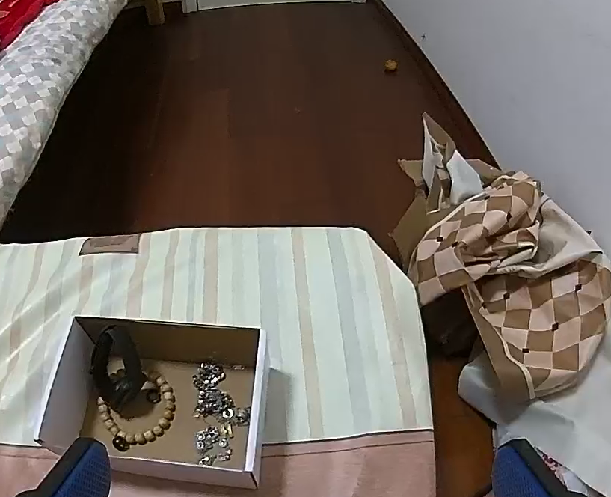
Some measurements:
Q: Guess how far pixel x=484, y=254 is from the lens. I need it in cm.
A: ~75.9cm
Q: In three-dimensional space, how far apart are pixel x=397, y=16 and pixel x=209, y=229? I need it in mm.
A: ~1776mm
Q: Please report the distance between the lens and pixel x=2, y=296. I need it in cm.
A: ~46.8cm
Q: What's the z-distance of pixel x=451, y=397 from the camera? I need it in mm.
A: ~876mm
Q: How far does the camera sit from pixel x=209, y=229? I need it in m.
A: ~0.534m
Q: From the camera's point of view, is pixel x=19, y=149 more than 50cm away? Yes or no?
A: yes
